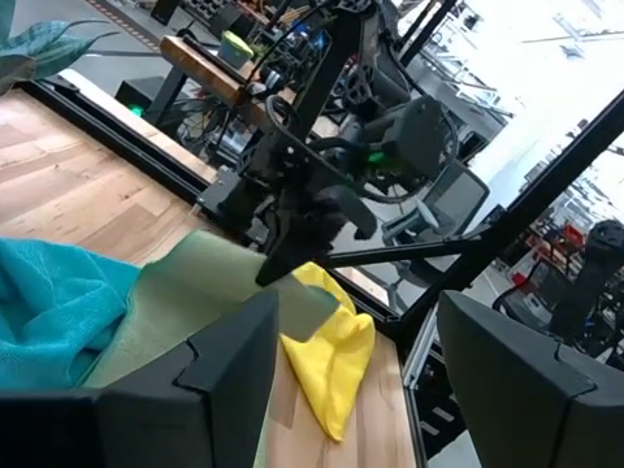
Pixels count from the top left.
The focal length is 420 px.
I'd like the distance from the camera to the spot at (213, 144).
Looks like 2.765 metres.

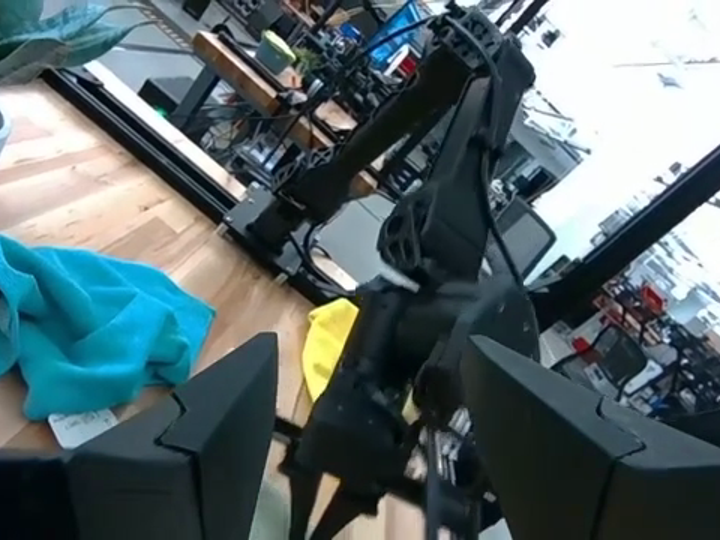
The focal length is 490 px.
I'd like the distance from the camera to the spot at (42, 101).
Looks like 0.594 metres.

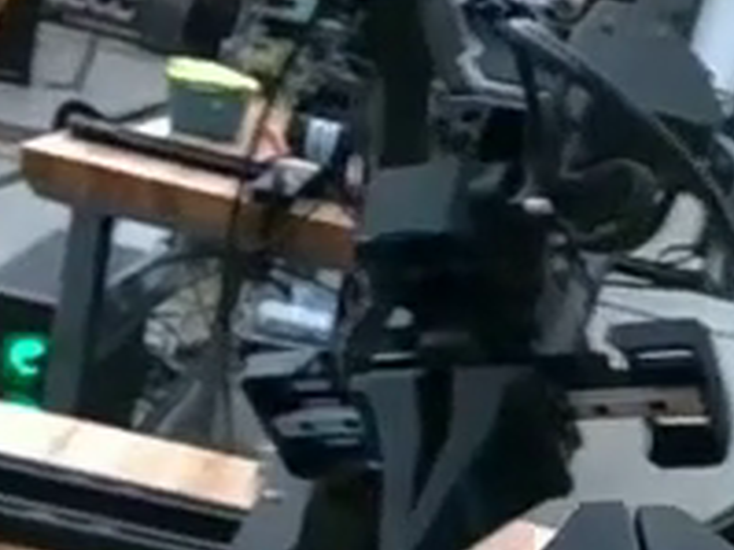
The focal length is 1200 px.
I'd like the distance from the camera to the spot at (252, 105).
Looks like 2.218 metres.

